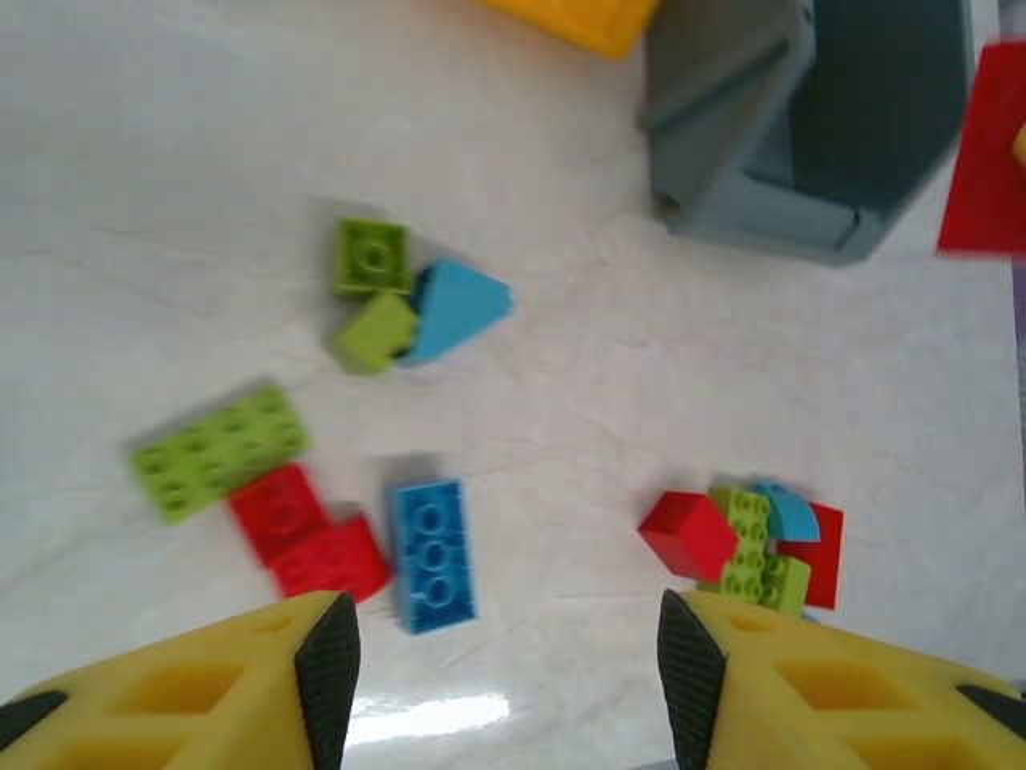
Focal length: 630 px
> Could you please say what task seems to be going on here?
It looks as though toy building bricks scattered on a pale surface are to be picked up or sorted.
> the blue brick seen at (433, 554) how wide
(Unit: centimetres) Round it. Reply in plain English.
Close to 3 centimetres.
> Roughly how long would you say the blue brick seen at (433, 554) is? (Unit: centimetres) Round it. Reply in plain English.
It's 7 centimetres long.
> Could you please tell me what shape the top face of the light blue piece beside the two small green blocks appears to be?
It looks roughly triangular, with a blunted tip.
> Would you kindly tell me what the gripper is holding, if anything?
The gripper does not appear to be holding anything, as its fingers are open with nothing gripped between them.
